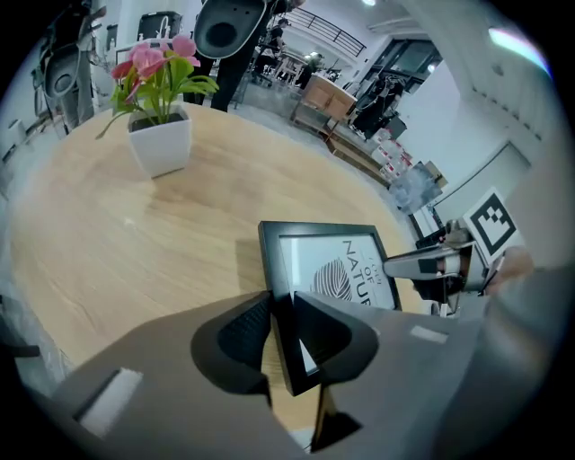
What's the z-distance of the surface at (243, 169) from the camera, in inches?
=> about 8 in
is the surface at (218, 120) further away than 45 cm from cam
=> no
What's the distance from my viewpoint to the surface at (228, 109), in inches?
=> about 50 in
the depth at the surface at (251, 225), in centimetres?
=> about 16 cm
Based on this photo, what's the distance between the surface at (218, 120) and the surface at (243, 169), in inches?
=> about 7 in
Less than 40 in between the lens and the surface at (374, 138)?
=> no
